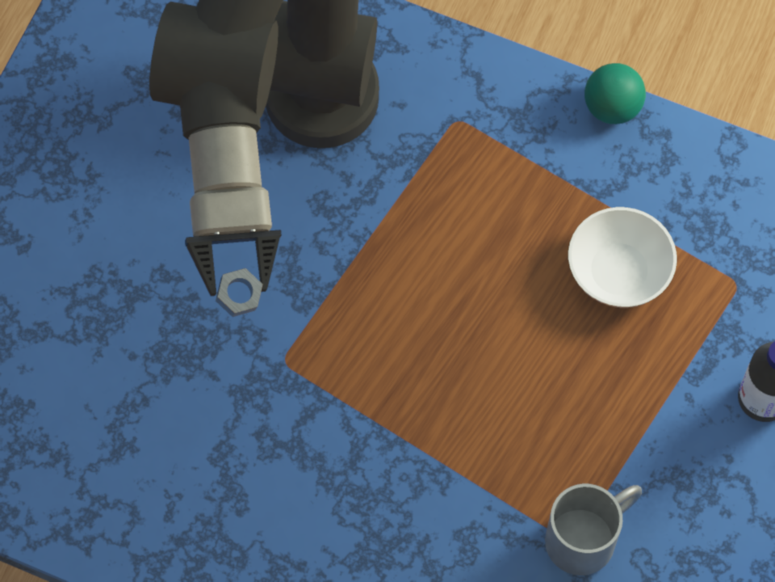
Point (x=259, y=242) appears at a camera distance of 2.30 m.
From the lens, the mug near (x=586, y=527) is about 2.51 m away.
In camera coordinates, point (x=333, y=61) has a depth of 2.55 m.
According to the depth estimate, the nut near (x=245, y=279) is 2.29 m from the camera.
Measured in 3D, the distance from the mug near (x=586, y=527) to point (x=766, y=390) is 0.23 m.
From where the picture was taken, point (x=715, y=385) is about 2.57 m away.
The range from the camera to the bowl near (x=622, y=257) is 2.62 m.
